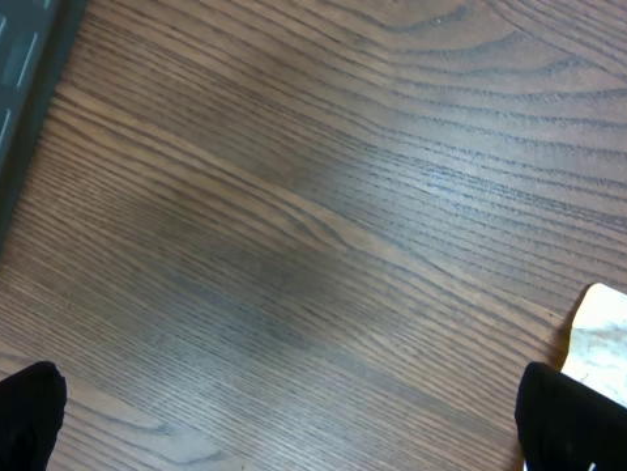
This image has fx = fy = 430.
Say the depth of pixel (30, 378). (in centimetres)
7.9 cm
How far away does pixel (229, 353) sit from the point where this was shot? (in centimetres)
24.7 cm
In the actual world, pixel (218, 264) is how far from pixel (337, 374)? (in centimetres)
9.4 cm
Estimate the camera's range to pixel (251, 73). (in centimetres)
22.4 cm
